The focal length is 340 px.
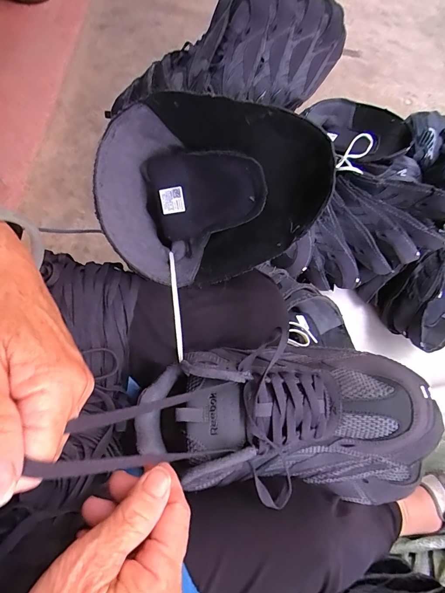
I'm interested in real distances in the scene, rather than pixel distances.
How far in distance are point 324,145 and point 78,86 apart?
3.544 ft

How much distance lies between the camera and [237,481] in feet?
0.96

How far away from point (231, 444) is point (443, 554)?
488 mm

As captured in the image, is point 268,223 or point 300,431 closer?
point 300,431

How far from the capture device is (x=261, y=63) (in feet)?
1.98

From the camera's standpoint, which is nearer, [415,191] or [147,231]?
[147,231]

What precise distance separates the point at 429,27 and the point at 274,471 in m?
1.98

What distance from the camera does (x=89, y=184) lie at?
94.1 centimetres

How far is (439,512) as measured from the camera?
0.53m

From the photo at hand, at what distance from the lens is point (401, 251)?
653 mm

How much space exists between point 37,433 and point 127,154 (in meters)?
0.30

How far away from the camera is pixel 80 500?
250mm

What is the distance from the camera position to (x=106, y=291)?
1.088 feet

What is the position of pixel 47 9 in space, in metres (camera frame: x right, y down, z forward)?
(-0.633, -1.040, 1.232)

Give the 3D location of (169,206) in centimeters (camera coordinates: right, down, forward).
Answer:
(-5.7, -9.9, 37.2)

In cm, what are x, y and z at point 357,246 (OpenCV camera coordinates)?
(26.8, -10.0, 67.4)

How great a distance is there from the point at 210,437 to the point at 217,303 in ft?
0.43

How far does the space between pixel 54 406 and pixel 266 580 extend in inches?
8.82

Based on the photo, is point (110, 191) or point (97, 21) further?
point (97, 21)

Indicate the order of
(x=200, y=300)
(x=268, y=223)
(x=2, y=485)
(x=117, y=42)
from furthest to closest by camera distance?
(x=117, y=42)
(x=200, y=300)
(x=268, y=223)
(x=2, y=485)

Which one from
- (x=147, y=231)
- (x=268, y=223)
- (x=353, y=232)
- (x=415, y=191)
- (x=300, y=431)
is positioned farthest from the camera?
(x=353, y=232)

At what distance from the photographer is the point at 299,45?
2.015 feet

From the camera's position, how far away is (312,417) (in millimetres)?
279
